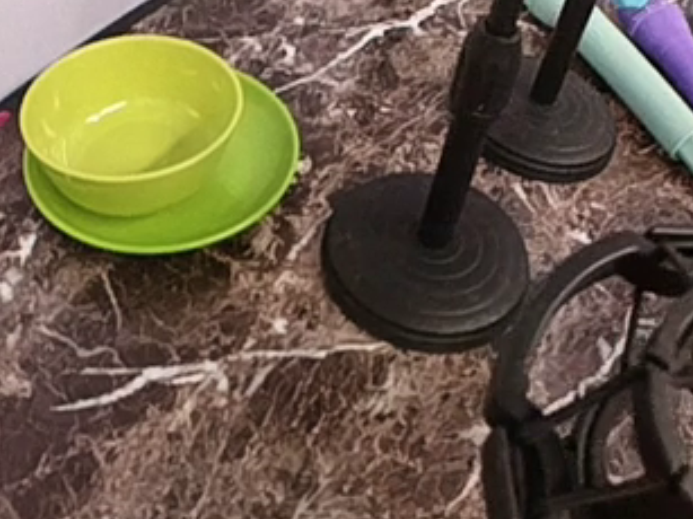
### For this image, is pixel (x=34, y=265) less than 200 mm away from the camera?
Nope.

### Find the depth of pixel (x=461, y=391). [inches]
Close to 14.2 in.

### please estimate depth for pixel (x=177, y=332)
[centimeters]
Depth: 36.2 cm.

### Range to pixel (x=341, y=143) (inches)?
I'd estimate 17.9 in.

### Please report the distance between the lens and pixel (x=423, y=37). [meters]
Its depth is about 0.534 m.

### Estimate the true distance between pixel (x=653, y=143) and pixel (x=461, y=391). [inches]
The distance is about 9.9 in.

